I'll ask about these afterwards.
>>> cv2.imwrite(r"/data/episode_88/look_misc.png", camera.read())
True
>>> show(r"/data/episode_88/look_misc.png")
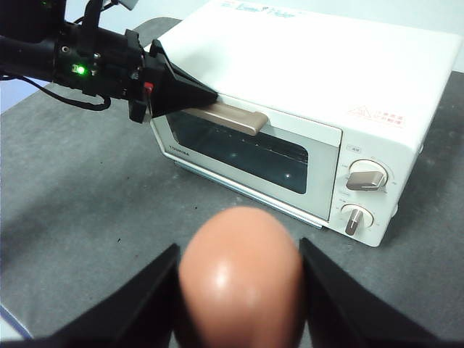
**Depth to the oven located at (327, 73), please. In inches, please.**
14.2 inches

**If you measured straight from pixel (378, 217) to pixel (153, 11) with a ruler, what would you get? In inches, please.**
34.8 inches

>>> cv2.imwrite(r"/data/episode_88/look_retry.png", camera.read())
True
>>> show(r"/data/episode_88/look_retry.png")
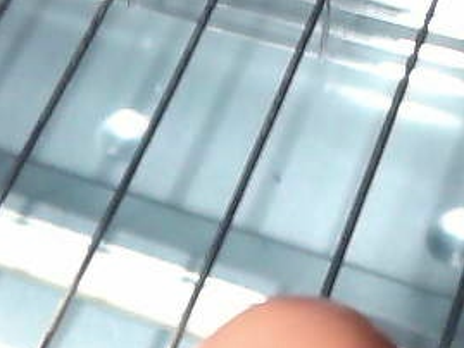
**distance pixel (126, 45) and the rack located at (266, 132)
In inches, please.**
2.4 inches

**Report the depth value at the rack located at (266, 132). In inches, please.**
8.3 inches

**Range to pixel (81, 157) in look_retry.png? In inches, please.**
8.9 inches

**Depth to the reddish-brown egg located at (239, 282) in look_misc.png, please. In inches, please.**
3.4 inches

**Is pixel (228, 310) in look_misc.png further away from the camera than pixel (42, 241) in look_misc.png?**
No

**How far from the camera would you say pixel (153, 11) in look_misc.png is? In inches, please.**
37.7 inches

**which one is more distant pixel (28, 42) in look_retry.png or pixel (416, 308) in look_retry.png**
Pixel (28, 42) in look_retry.png

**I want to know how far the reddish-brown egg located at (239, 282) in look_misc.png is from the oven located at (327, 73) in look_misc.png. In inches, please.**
12.6 inches

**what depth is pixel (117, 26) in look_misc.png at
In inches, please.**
40.3 inches

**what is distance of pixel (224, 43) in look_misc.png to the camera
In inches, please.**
16.8 inches

